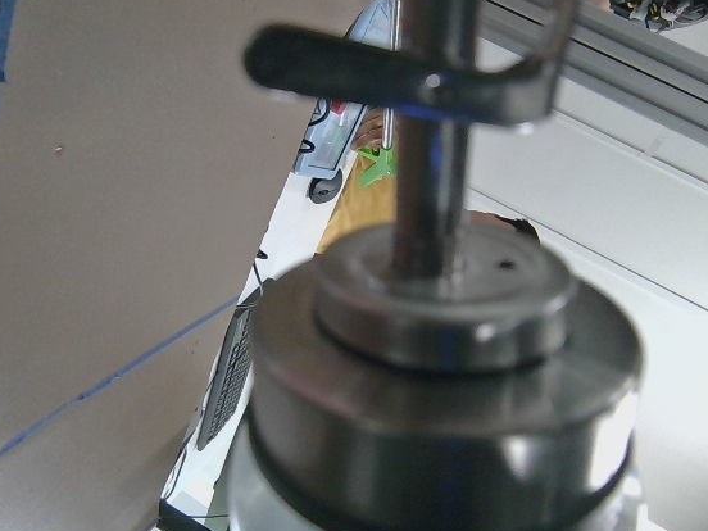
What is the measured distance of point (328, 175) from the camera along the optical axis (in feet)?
3.543

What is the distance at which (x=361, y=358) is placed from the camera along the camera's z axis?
0.498 feet

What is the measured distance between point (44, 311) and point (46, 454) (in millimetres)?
164

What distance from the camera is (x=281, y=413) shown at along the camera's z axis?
0.153m

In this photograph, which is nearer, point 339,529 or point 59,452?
point 339,529

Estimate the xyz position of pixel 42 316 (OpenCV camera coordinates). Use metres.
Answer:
(-0.195, 0.032, 0.370)

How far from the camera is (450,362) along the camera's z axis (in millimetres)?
145

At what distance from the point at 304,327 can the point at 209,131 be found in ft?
1.050

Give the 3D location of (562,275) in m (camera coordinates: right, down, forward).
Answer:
(0.063, 0.003, 0.179)

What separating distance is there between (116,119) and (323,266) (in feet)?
0.750

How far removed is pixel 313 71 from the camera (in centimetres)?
11.4

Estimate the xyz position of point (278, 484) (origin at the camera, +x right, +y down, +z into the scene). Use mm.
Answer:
(-20, 60, 161)

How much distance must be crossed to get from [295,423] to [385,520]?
3.2 cm

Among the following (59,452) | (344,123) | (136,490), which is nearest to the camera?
(59,452)

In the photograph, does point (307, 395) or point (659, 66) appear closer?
point (307, 395)

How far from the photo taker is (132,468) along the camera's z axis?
67.7 centimetres

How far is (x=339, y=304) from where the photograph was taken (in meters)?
0.155

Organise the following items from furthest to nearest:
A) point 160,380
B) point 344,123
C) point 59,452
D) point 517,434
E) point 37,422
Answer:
point 344,123, point 160,380, point 59,452, point 37,422, point 517,434

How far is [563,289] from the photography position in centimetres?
16.9

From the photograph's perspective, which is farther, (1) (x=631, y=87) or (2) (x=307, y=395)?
(1) (x=631, y=87)

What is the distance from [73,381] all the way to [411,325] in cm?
38.7

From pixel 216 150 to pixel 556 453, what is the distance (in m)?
0.391

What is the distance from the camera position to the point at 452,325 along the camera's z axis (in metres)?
0.143
